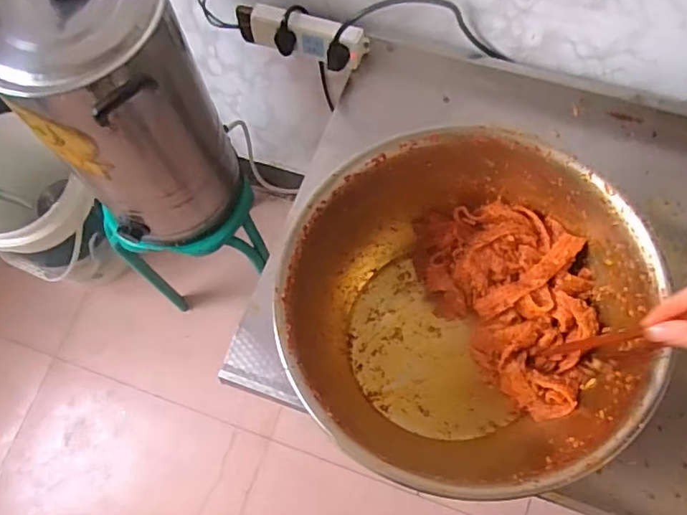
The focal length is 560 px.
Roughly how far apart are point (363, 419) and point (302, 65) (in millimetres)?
682

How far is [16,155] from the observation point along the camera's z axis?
1514 mm

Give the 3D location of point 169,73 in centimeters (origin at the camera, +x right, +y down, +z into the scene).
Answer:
(-24.5, -25.0, 82.1)

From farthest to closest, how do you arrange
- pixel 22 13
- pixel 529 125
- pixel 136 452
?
1. pixel 136 452
2. pixel 529 125
3. pixel 22 13

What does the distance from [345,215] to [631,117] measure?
49.5 cm

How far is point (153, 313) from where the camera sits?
4.896 feet

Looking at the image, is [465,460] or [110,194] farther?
[110,194]

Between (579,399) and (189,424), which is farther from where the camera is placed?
(189,424)

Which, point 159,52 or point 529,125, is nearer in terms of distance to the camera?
point 159,52

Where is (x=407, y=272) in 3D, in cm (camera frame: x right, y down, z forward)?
(8.9, 2.6, 78.5)

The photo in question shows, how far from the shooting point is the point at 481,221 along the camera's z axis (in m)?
0.730

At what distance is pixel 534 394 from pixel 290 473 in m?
0.833

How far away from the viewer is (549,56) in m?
0.877

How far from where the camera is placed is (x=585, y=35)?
0.820 meters

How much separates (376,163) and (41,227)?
0.972 meters

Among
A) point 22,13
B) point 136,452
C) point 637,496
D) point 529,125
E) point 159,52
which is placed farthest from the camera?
point 136,452

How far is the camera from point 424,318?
29.55 inches

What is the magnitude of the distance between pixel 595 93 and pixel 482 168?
0.952 feet

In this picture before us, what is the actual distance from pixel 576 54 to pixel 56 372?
1394mm

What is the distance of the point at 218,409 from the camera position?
137.0 cm

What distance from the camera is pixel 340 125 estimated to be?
3.146ft

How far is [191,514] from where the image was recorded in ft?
4.236

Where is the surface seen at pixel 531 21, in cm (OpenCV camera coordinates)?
(25.9, -31.9, 83.4)
